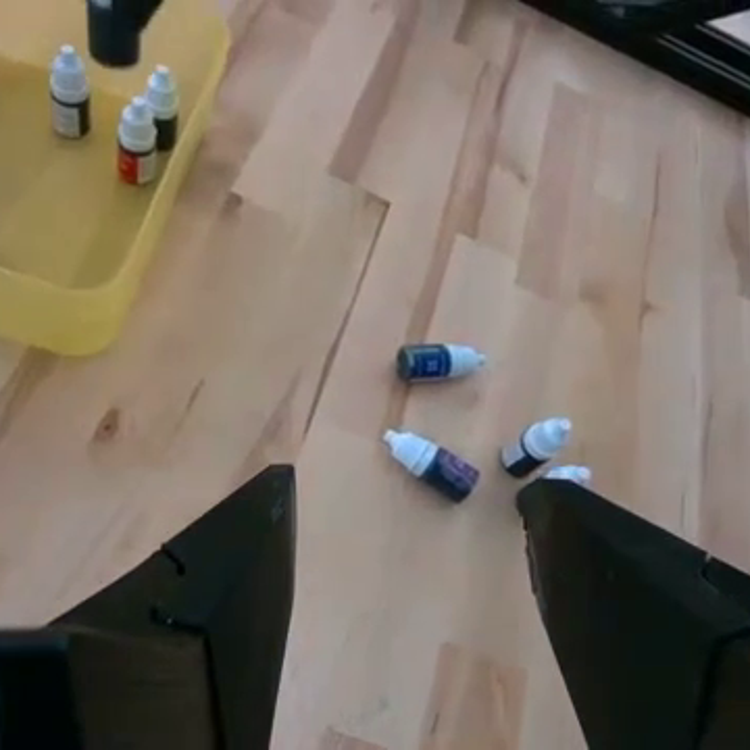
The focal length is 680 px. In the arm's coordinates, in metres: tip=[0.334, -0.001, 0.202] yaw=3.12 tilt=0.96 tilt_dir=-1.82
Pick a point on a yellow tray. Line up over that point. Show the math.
Yellow tray: at (71, 226)
Going straight down, the gripper lands at: (229, 686)
Offset right in the image ≈ -0.104 m
Offset up in the image ≈ 0.205 m
Image right, in the arm's axes = (cos(yaw), sin(yaw)) = (cos(3.12), sin(3.12)) = (-1.000, 0.022)
Image up, in the arm's axes = (-sin(yaw), cos(yaw)) = (-0.022, -1.000)
Move = offset right · image right + offset up · image up = -0.104 · (-1.000, 0.022) + 0.205 · (-0.022, -1.000) = (0.099, -0.207) m
Target = tip + move = (0.334, -0.001) + (0.099, -0.207) = (0.433, -0.208) m
Length of the move = √(0.099² + (-0.207)²) = 0.229 m
Lined up before moving (within 0.02 m)? 0.229 ≥ 0.02, so no
